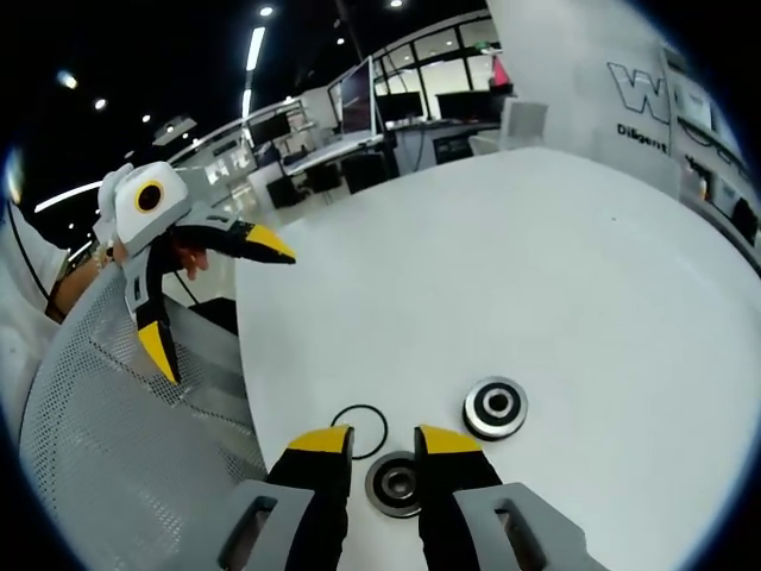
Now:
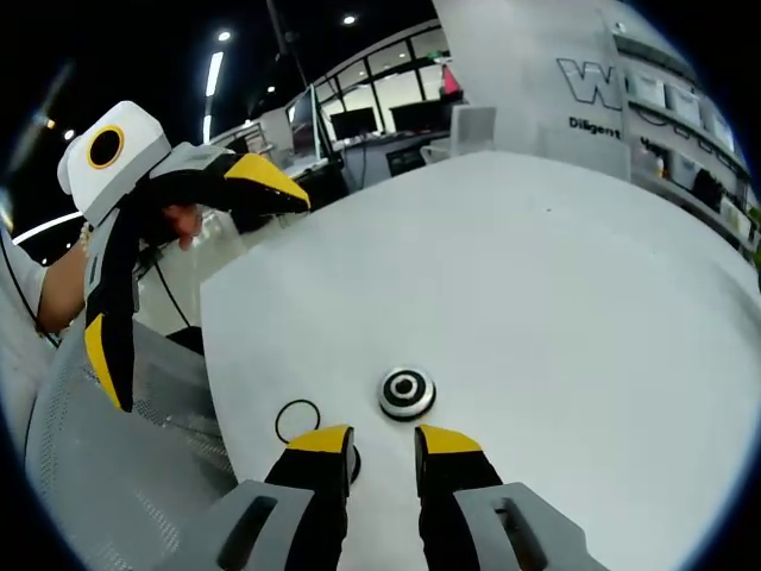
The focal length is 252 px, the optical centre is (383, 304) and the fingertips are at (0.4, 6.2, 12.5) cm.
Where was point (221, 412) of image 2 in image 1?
[257, 405]
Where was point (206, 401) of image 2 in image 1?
[238, 387]
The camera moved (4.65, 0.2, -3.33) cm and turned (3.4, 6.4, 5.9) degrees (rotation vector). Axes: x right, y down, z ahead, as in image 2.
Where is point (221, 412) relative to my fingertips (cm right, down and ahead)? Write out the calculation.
Match in image 1: (257, 405)
Lens distortion: too large to triangulate
Estimated depth ≈ 20.4 cm
Right of the camera ≈ -16.7 cm
Down from the camera ≈ 11.1 cm
From the fingertips = (right, down, depth) - fingertips = (-16.7, 11.1, 20.4) - (0.4, 6.2, 12.5) = (-17.1, 4.9, 7.9) cm
Would closing now pinch that exact spot? no
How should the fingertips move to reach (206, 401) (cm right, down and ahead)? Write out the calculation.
Match in image 1: (238, 387)
Lens distortion: too large to triangulate
Estimated depth ≈ 24.8 cm
Right of the camera ≈ -22.8 cm
Down from the camera ≈ 12.5 cm
From the fingertips = (right, down, depth) - fingertips = (-22.8, 12.5, 24.8) - (0.4, 6.2, 12.5) = (-23.2, 6.3, 12.3) cm
Would closing now pinch that exact spot? no
